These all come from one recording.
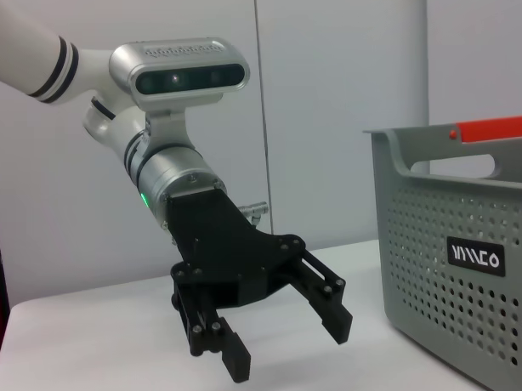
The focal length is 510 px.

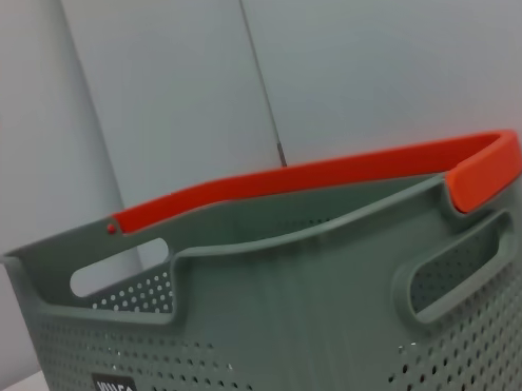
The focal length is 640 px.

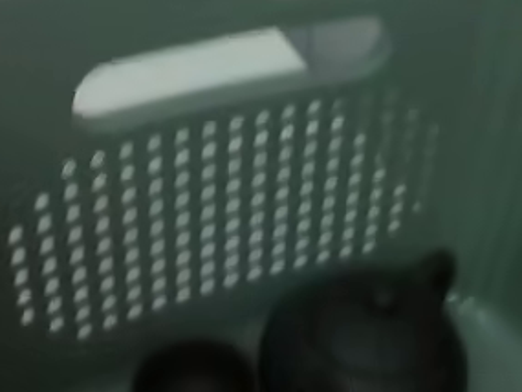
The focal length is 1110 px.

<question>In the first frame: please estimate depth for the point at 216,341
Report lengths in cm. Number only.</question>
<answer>31</answer>
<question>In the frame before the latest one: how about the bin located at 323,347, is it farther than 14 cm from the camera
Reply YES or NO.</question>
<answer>YES</answer>
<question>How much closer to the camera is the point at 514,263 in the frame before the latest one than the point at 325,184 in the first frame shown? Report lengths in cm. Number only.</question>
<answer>45</answer>
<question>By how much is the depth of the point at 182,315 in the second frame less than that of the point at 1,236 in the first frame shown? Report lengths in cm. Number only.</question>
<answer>40</answer>
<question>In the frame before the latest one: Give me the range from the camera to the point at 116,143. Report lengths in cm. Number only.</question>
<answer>87</answer>
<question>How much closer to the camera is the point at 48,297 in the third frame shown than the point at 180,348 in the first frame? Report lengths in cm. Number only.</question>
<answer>10</answer>
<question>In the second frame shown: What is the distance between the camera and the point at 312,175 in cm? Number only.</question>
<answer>57</answer>
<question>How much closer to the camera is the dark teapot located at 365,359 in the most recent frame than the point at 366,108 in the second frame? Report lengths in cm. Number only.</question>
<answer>11</answer>
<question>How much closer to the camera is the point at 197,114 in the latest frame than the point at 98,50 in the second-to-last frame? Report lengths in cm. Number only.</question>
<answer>44</answer>
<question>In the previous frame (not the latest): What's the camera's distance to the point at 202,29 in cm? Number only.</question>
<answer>64</answer>
